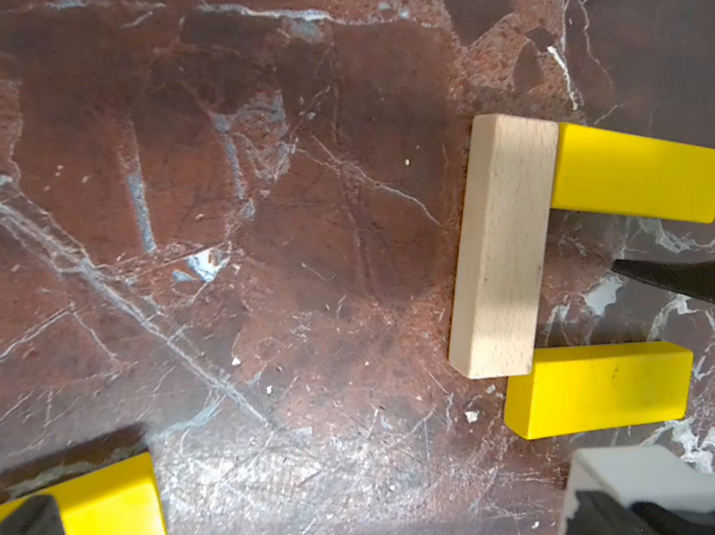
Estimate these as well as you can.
How wide does the hand have to open to take the yellow block @ x=619, y=384? Use a full sentence.
A grasp on the yellow block @ x=619, y=384 requires a jaw opening of about 1.3 inches.

